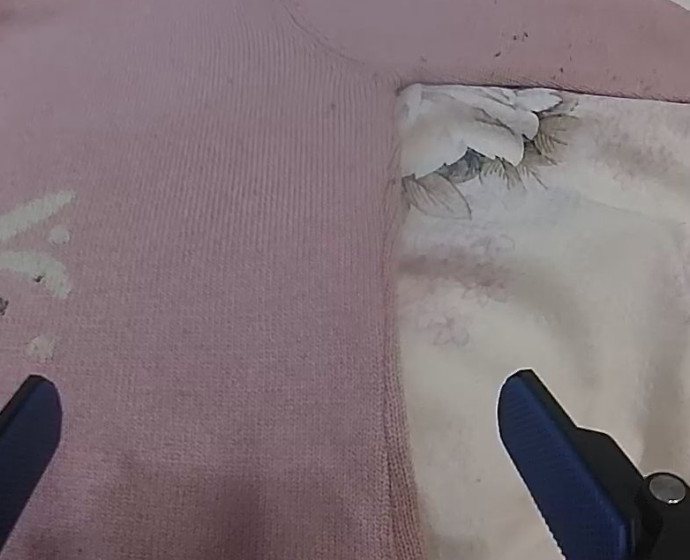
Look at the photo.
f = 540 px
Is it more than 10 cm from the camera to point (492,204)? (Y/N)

Y

